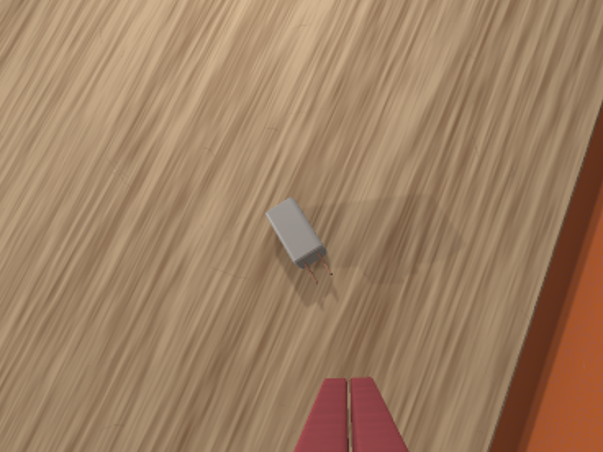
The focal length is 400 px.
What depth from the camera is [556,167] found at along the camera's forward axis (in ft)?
0.979

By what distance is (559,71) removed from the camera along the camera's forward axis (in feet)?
1.050

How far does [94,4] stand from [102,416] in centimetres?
39.7

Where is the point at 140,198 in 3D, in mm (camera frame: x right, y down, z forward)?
(-139, -22, 377)

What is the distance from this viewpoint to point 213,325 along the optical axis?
1.074 feet

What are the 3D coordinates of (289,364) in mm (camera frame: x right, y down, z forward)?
(-9, 106, 304)

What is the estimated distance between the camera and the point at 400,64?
1.165ft

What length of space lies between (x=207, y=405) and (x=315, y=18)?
347mm

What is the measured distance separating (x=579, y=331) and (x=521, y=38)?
0.245 metres

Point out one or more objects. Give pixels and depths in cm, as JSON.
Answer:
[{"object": "plug", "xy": [297, 235], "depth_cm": 30.4}]

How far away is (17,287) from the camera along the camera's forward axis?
0.380 m

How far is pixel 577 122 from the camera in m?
0.305

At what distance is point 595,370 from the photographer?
0.673ft

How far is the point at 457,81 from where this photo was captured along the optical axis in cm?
33.8

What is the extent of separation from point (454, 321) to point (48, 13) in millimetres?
499
